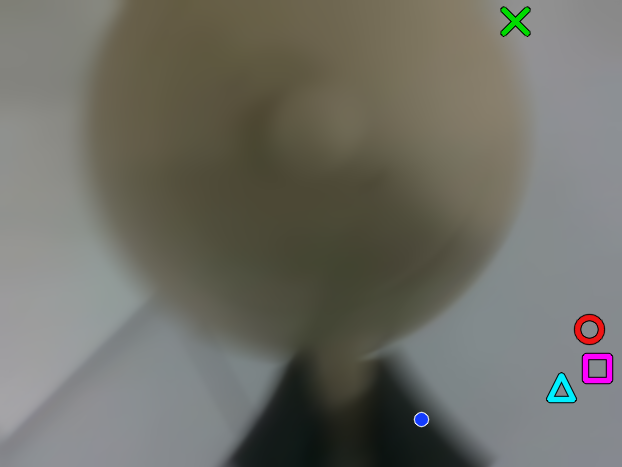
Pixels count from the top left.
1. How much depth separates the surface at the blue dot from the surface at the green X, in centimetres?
About 22.9 cm
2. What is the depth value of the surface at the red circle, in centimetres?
About 31.1 cm
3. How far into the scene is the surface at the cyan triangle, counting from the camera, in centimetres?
About 31.9 cm
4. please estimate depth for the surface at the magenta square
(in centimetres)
About 31.2 cm
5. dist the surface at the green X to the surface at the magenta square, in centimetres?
About 18.8 cm
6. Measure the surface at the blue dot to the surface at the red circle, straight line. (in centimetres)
About 25.5 cm
